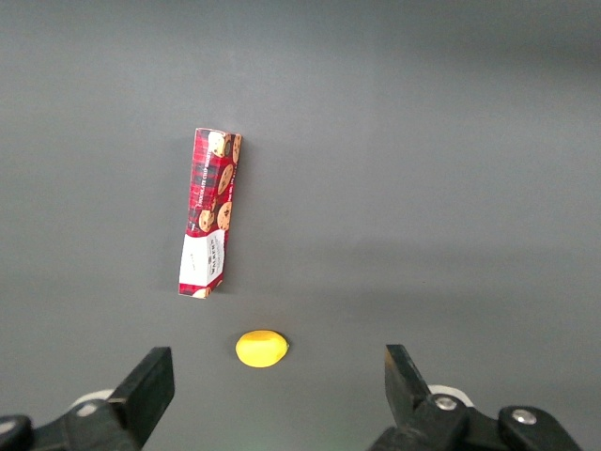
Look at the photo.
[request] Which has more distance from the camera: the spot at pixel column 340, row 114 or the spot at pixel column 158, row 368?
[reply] spot at pixel column 340, row 114
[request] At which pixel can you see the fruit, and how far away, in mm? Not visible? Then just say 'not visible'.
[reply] column 261, row 349, 567 millimetres
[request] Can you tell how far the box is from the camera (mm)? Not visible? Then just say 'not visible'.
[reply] 494
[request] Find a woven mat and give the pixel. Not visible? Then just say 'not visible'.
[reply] not visible
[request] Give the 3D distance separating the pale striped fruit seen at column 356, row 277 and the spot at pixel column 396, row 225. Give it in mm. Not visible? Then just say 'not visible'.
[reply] not visible
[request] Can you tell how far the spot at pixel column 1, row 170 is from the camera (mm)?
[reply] 479
